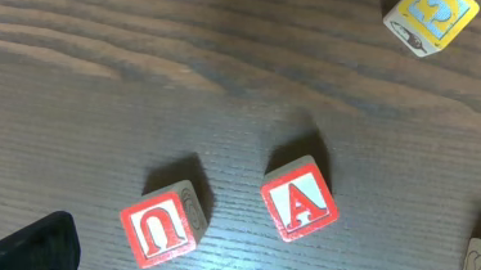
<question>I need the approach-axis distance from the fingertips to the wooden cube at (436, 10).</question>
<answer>~12.7 cm</answer>
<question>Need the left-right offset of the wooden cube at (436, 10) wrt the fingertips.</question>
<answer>7.7 cm to the right</answer>
